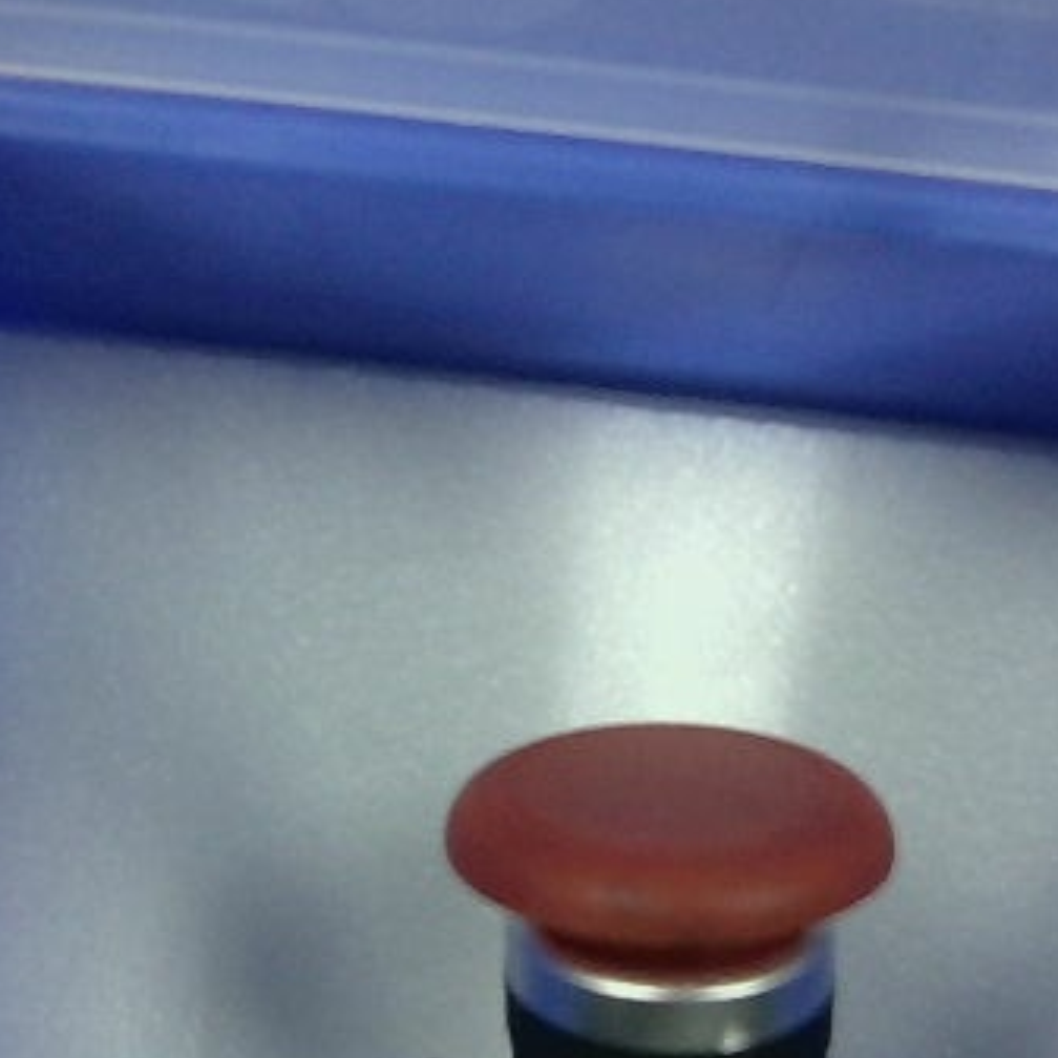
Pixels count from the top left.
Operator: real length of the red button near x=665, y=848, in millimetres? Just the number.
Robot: 41
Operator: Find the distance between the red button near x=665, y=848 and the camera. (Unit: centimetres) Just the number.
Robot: 12.9
